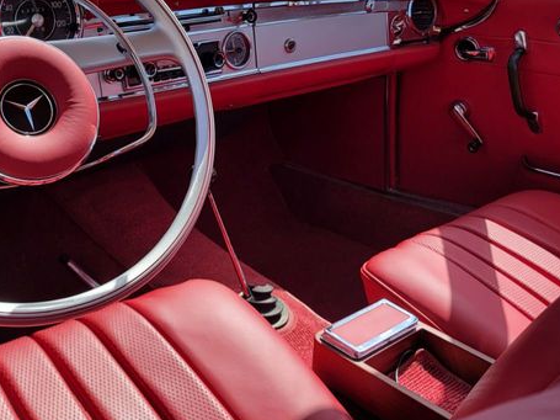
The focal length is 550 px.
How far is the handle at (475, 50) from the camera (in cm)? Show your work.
Edges: (455, 48), (494, 49)
Physical span ≈ 8.7 cm
Span in pixels = √((494 - 455)² + (49 - 48)²) = 39 px
Distance = focal length × physical span / span in pixels = 550 × 8.7 / 39 = 122.7 cm
